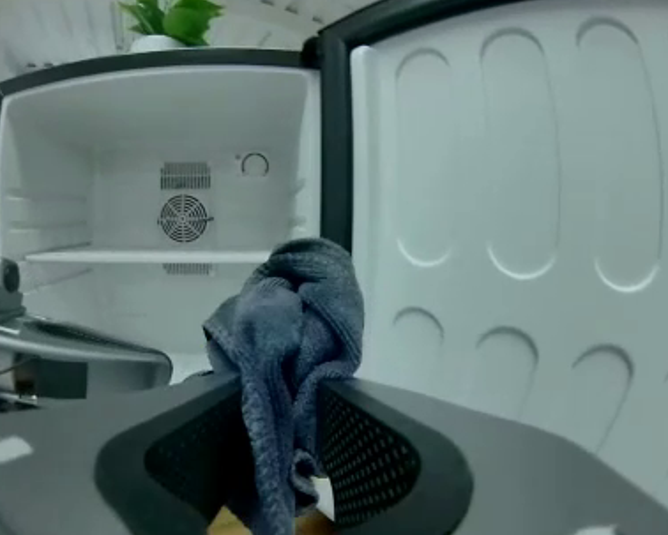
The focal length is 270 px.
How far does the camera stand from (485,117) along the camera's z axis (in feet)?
0.464

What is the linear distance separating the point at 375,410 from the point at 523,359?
12.6 cm

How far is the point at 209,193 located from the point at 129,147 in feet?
0.559

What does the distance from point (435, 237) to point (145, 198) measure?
44.9cm

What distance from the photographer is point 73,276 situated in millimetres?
303

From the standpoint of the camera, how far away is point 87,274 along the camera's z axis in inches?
13.48

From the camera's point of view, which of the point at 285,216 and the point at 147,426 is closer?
the point at 147,426

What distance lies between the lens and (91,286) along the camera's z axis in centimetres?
35.2

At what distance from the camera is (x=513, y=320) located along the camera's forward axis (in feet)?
0.495

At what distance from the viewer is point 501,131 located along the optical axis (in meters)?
0.138

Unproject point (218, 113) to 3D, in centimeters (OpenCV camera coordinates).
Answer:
(-14.7, -20.1, 29.2)

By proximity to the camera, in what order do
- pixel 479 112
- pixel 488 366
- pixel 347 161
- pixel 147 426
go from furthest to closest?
1. pixel 347 161
2. pixel 488 366
3. pixel 479 112
4. pixel 147 426

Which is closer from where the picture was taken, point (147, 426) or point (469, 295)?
point (147, 426)

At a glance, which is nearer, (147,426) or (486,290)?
(147,426)

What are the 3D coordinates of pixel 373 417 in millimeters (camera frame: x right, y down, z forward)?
(13, 45, 76)

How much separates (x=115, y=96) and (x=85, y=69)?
0.046 meters

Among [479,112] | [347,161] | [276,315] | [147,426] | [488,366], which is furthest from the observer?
[347,161]

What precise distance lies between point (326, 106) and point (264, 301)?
0.562ft

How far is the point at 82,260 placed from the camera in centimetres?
22.8

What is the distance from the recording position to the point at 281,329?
9.7cm

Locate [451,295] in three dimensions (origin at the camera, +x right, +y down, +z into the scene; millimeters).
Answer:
(77, 19, 173)

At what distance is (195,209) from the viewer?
15.69 inches

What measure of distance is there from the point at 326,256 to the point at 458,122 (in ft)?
0.412
